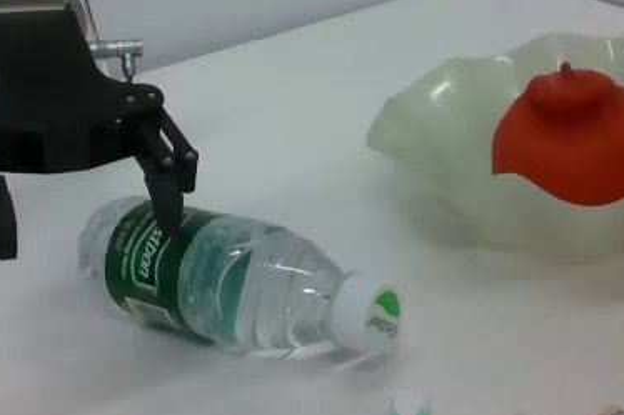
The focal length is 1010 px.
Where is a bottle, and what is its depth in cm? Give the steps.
Location: (229, 287)
Edges: (226, 349), (253, 220)
Size in the image = √((253 - 226)² + (349 - 220)²) = 132 px
Real size ≈ 6.1 cm
Distance = focal length × real size / size in the image = 1010 × 6.1 / 132 = 46.7 cm
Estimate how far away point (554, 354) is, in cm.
43.5
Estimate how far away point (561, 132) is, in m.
0.523
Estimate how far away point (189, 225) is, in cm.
48.9
